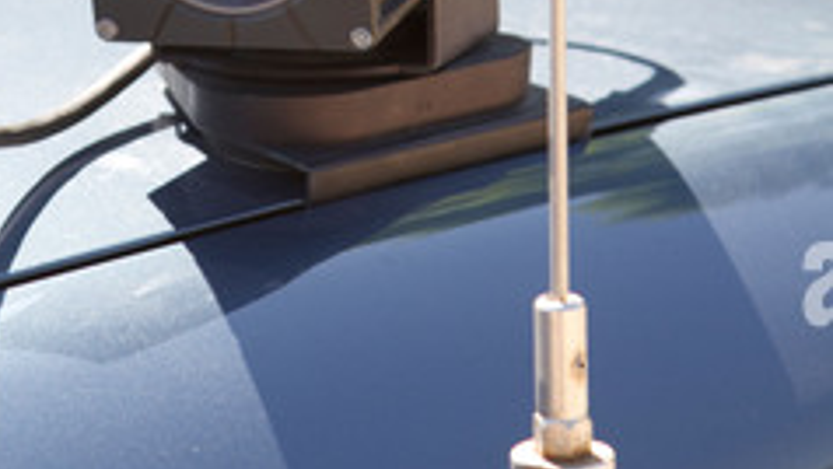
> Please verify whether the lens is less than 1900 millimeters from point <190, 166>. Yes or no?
Yes
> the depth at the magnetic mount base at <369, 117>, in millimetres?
907
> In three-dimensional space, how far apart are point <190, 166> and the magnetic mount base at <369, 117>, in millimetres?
50
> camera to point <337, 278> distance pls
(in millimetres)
853
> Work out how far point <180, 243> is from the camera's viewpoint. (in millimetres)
863
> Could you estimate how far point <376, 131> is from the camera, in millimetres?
909
